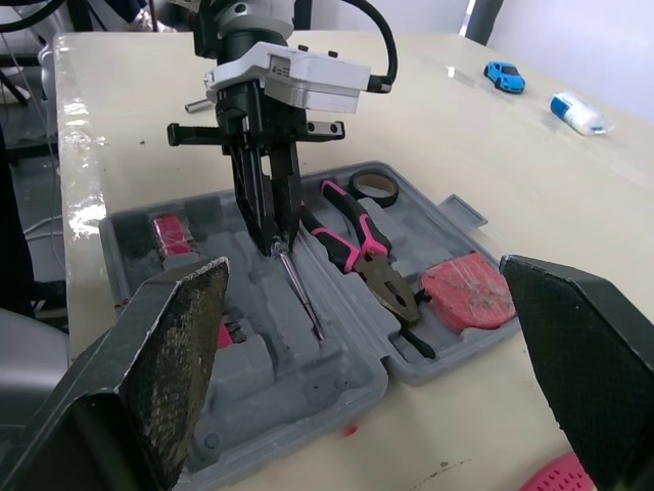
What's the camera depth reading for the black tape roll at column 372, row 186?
0.353 metres

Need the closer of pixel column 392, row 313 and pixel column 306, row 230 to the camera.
pixel column 392, row 313

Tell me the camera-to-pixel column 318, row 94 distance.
0.195 metres

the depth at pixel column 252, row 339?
0.225 metres

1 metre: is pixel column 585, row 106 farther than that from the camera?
no

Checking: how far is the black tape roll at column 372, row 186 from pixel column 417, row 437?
0.211 metres

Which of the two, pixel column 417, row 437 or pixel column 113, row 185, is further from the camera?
pixel column 113, row 185

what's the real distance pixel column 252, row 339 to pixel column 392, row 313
0.087 metres

